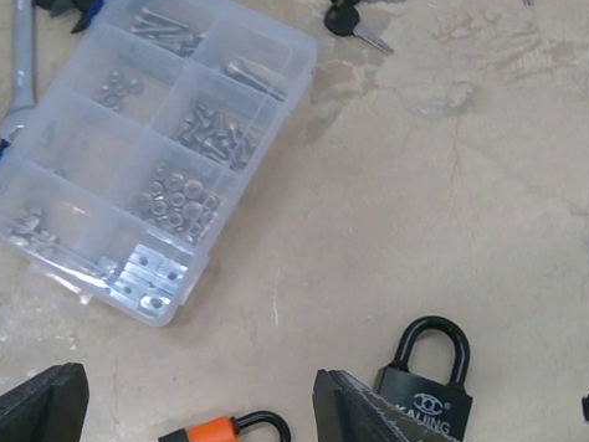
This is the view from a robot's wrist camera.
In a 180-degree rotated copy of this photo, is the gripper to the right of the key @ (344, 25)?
Yes.
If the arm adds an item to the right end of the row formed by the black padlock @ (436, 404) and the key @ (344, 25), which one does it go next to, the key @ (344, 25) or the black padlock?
The black padlock.
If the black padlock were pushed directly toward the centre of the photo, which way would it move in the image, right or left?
Left.
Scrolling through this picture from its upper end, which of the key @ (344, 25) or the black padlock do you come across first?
The key.
